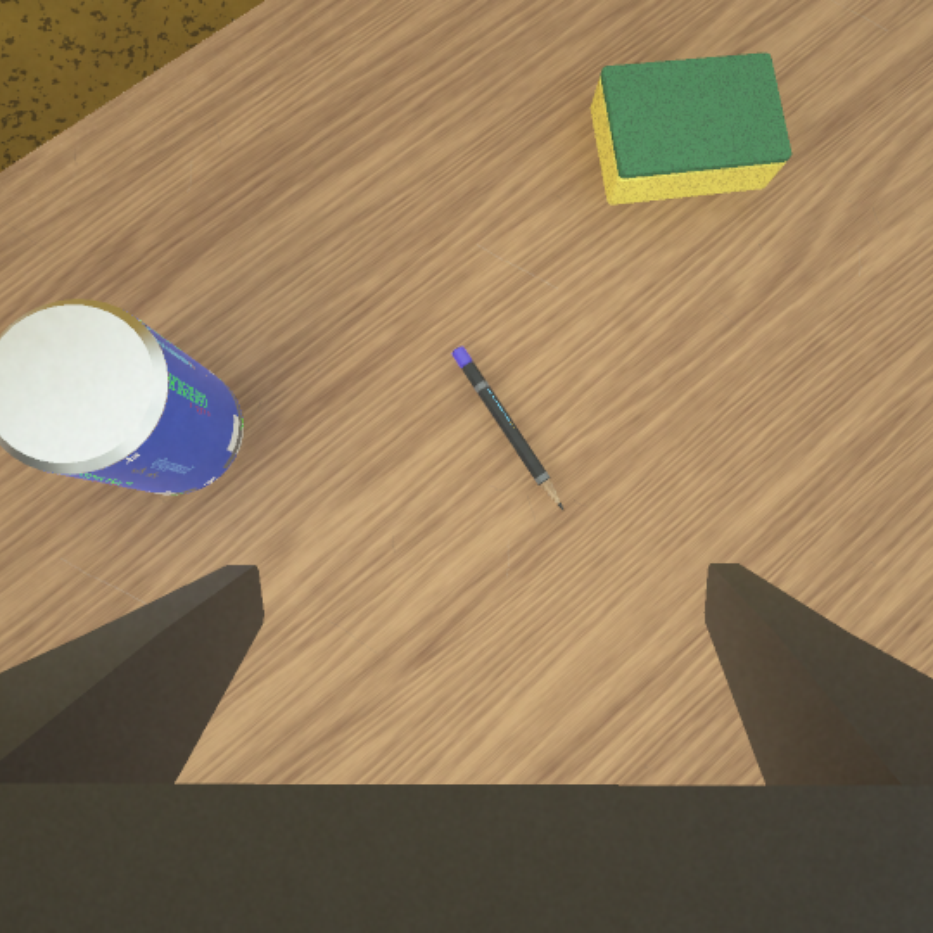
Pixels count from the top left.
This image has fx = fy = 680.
so is the sponge left of the tool tip or what -> No.
Identify the one nearer the gripper fingertips: the pencil or the can. Use a full sentence. -> Of the pencil and the can, the one the claw is nearest to is the can.
Give the along-axis distance from the fingertip plane to the sponge. Use a full sentence. -> Depth-wise, along the approach, the sponge lies in front of the fingers by 0.31 m.
Does reaching the spot at pixel (591, 773) mean moving the hand left or right? Use a full sentence. -> To line up with the spot at pixel (591, 773), the gripper must shift right.
The distance from the gripper fingertips to the spot at pixel (7, 634) is what? Use a full sentence. -> The gap from the gripper tips to the spot at pixel (7, 634) is around 0.35 m.
How far left or right of the fingertips is the spot at pixel (735, 140)? Use a full sentence. -> To line the gripper up with the spot at pixel (735, 140), it needs to move 0.13 m to the right.
